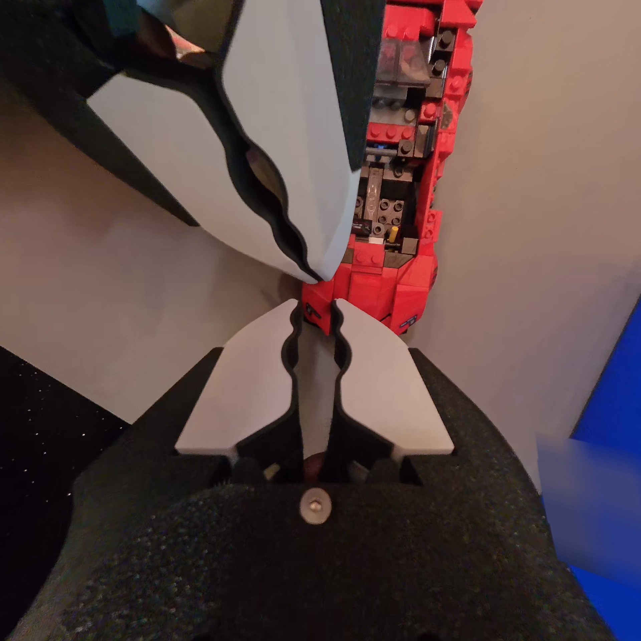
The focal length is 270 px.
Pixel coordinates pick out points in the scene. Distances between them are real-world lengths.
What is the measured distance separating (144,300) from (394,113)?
177 millimetres

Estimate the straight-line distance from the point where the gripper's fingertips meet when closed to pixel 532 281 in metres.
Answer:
0.131

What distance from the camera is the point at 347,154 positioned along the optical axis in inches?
3.02

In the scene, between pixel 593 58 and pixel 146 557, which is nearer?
pixel 146 557

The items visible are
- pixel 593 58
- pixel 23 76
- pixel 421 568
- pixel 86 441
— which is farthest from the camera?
pixel 86 441

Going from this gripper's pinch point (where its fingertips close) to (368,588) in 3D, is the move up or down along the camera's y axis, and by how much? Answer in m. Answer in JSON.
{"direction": "down", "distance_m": 0.049}

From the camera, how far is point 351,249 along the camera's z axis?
139 millimetres

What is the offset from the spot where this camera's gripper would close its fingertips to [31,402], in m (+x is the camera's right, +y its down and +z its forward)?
(-0.195, 0.064, 0.039)

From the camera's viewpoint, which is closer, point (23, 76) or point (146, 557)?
point (146, 557)

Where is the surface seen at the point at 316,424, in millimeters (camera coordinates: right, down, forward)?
(-3, 70, 181)

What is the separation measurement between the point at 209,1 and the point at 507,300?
0.606 feet

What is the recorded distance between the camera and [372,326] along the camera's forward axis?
0.348ft

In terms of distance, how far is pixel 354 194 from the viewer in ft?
0.290

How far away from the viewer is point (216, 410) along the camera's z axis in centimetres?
7.2

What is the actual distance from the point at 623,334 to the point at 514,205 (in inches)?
4.07

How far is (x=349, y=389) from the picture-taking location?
7.9 centimetres

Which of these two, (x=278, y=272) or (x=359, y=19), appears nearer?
(x=359, y=19)

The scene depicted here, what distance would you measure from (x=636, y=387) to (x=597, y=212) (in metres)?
0.099

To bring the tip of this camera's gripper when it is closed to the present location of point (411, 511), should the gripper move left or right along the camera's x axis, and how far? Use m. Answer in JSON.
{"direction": "right", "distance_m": 0.018}

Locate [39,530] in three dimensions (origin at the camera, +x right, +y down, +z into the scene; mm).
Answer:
(-206, 154, 197)

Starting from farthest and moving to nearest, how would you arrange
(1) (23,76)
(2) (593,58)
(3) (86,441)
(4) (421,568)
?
(3) (86,441) → (2) (593,58) → (1) (23,76) → (4) (421,568)

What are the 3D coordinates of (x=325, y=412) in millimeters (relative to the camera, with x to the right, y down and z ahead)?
(3, 61, 180)

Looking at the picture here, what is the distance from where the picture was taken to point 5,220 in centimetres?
16.5

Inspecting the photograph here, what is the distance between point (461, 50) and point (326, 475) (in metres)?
0.235

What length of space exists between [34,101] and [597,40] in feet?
0.804

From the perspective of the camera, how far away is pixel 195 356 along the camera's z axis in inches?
6.94

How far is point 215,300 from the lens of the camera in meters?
0.170
